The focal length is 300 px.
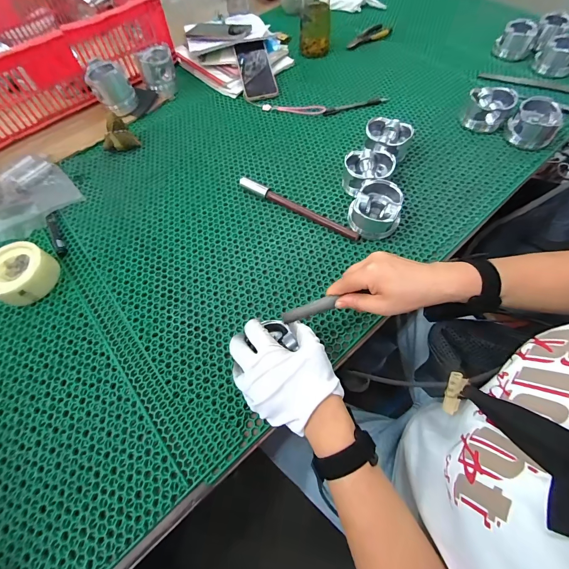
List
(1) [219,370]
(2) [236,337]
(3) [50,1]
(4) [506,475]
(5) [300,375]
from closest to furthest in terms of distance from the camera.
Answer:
(4) [506,475] → (5) [300,375] → (2) [236,337] → (1) [219,370] → (3) [50,1]

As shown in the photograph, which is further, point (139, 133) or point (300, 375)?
point (139, 133)

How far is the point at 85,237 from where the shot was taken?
0.53 metres

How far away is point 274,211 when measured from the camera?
1.771 feet

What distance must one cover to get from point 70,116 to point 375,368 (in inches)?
41.07

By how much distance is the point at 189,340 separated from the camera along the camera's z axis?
436 mm

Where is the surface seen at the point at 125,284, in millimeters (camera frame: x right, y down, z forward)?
(-260, 0, 485)

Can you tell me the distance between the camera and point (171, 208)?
21.84 inches

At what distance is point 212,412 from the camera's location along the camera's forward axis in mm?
393

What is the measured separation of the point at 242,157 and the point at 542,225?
0.75 meters

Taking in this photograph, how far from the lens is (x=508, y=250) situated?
2.324 ft

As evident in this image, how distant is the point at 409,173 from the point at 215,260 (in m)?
0.40

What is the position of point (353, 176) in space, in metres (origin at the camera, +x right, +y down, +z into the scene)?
(0.116, -0.186, 0.503)

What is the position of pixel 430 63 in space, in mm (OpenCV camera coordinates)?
(368, -560, 737)

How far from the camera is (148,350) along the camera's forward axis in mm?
434

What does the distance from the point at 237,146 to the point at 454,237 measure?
46.3 cm

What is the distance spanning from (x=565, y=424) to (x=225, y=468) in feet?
1.10

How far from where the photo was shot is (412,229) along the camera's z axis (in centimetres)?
50.8

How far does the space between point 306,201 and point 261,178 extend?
0.353 feet

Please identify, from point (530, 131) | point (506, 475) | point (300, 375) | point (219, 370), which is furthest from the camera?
point (530, 131)

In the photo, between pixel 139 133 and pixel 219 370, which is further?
pixel 139 133

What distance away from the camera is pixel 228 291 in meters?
0.47

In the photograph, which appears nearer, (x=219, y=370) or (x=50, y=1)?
(x=219, y=370)
